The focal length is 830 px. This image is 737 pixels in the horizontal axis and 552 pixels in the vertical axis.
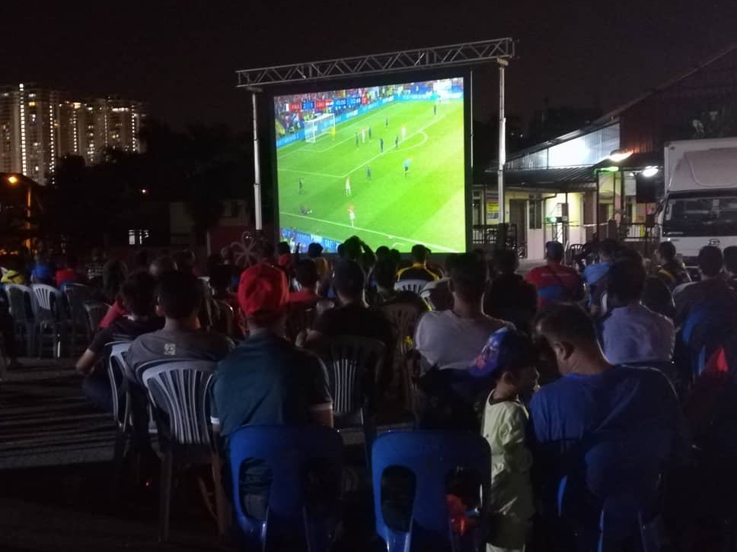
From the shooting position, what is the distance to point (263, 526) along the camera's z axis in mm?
3168

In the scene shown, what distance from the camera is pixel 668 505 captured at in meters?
4.34

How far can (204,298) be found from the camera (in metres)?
5.27

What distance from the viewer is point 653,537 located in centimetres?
303

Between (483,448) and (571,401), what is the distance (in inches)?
13.5

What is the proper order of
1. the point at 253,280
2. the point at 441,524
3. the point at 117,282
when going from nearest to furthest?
the point at 441,524
the point at 253,280
the point at 117,282

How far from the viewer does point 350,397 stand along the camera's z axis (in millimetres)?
5128

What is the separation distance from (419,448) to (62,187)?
37.1 m

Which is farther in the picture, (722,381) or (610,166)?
(610,166)

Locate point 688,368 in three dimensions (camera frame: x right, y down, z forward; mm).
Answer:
(2003, 579, 5207)

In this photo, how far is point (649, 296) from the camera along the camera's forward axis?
5.30 m

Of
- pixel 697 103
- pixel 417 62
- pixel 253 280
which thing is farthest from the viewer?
pixel 697 103

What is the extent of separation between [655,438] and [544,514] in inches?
20.0

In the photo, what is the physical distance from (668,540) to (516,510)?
1472 millimetres

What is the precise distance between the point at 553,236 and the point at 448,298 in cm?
2431

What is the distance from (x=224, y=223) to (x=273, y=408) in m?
32.2

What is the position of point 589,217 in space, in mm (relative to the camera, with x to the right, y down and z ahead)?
(8413, -2216, 31677)

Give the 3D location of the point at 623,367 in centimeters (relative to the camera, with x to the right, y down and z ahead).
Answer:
(87, 31, 285)

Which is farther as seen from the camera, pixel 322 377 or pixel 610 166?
pixel 610 166

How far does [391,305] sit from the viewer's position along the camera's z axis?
6522mm

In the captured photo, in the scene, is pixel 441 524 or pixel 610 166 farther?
pixel 610 166

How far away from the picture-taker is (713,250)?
613cm

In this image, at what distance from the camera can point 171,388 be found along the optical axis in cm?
415
